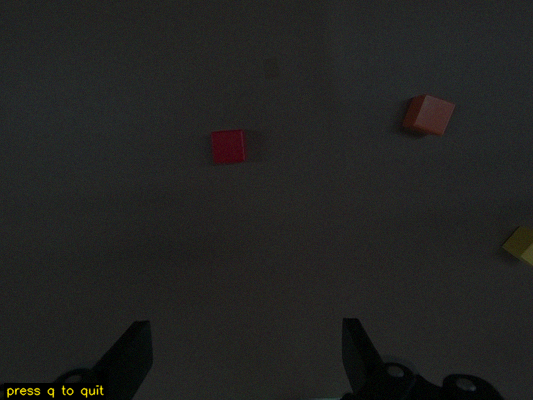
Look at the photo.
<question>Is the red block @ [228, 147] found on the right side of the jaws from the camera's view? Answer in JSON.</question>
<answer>{"answer": false}</answer>
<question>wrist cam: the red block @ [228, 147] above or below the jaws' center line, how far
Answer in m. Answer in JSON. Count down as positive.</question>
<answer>{"down_m": -0.119}</answer>
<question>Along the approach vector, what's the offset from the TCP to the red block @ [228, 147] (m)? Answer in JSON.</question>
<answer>{"answer_m": 0.344}</answer>
